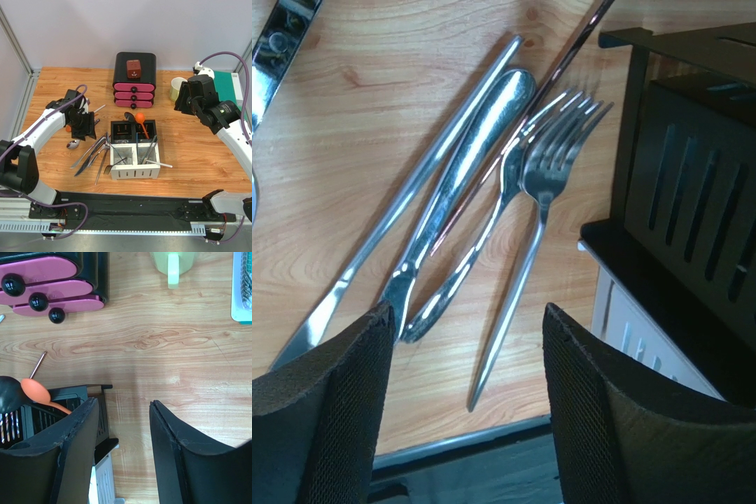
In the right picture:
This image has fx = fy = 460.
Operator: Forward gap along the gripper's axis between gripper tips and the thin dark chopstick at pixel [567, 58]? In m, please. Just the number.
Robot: 0.113
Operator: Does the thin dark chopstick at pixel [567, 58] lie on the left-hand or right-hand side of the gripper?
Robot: right
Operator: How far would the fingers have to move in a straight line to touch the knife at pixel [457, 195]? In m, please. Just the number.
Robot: 0.087
